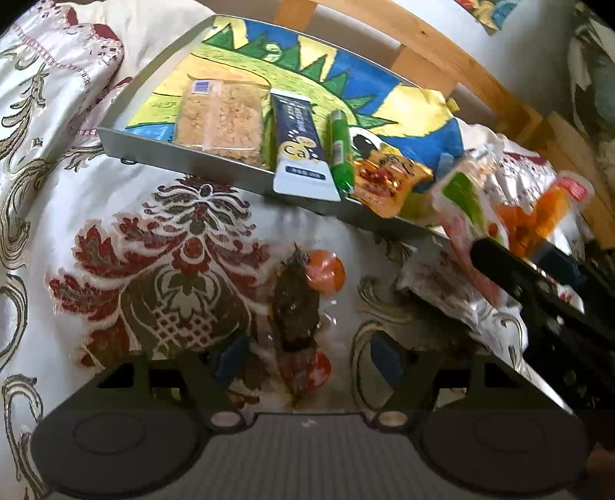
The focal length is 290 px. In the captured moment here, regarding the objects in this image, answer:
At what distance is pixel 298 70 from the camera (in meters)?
0.290

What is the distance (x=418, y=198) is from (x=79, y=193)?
271mm

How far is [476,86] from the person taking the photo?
0.357 metres

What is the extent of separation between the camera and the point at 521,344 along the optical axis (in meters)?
0.208

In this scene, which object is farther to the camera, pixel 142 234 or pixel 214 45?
pixel 214 45

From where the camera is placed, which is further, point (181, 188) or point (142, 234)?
point (181, 188)

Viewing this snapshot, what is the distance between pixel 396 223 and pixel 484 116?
0.413 metres

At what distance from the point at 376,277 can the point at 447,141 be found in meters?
0.229

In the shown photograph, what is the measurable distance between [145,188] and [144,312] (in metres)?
0.096

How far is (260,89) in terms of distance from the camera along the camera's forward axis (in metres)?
0.233

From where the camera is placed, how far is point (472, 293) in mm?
223

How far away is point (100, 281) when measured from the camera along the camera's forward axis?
0.128m

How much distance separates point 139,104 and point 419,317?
0.311 m

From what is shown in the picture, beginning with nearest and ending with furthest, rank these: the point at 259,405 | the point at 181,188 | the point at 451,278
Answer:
the point at 259,405, the point at 181,188, the point at 451,278

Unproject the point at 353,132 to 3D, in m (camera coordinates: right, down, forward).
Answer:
(0.048, -0.145, 0.281)

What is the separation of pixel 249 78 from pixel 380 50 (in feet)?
0.709

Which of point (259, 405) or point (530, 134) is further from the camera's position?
point (530, 134)

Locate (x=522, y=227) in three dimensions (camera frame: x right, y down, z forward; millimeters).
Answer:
(126, -24, 134)

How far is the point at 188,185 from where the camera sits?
0.624 feet

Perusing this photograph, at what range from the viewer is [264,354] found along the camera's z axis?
0.502 feet

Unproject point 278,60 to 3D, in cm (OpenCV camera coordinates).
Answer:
(-3.8, -25.7, 28.5)

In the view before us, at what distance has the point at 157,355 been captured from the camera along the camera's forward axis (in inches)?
4.99

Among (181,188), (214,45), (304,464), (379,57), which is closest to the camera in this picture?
(304,464)
